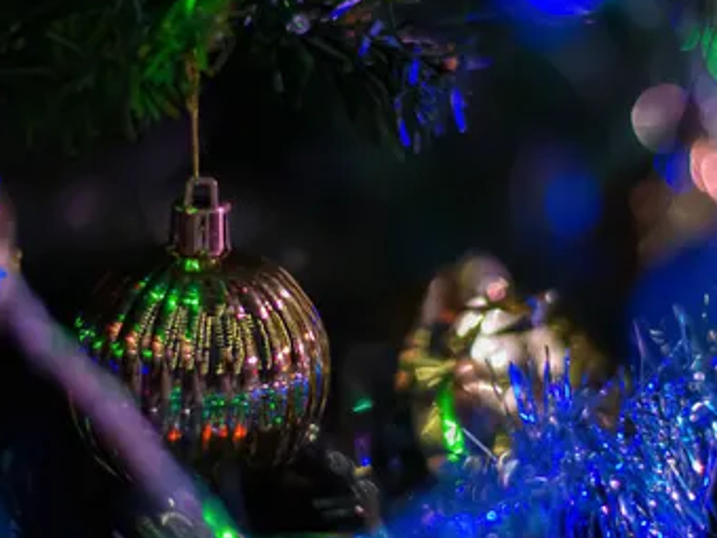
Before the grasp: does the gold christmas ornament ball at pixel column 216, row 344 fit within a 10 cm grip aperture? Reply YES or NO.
YES
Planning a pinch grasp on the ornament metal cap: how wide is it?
1.2 cm
